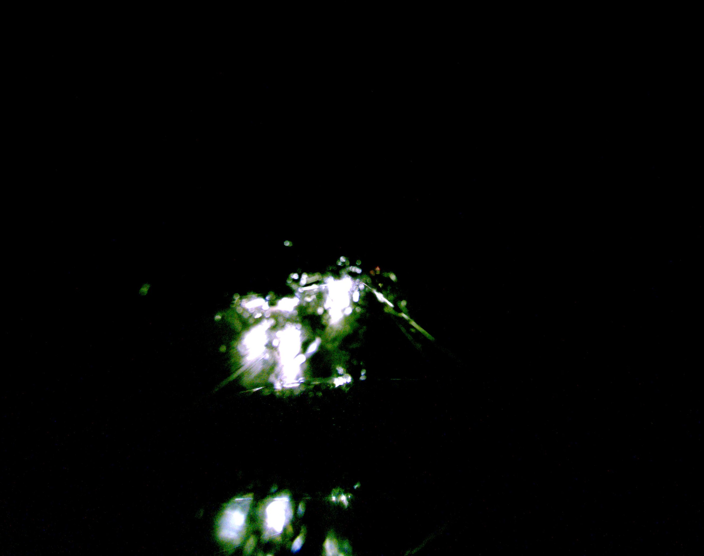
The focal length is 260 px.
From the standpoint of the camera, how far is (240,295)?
45.1ft

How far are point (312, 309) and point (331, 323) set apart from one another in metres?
3.84

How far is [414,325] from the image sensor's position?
8.04m

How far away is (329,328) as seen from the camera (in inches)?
315

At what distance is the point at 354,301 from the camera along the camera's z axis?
1726 cm

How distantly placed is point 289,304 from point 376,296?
1117cm

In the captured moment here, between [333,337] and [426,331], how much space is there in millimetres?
2458

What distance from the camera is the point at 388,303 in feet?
50.5

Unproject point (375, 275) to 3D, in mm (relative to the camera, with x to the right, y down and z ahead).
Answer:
(3217, -229, 44741)

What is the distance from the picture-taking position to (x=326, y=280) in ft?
170

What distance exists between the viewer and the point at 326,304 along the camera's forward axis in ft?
51.5

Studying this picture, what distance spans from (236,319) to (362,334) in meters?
6.17

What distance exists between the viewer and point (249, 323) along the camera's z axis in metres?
9.31

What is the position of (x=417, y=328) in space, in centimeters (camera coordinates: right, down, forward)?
(180, 153, 777)

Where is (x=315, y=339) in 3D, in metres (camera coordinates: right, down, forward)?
(-1.05, 1.58, 6.68)

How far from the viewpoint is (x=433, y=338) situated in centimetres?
621

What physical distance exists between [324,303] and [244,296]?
4573 millimetres

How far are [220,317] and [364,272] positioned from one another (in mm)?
34750
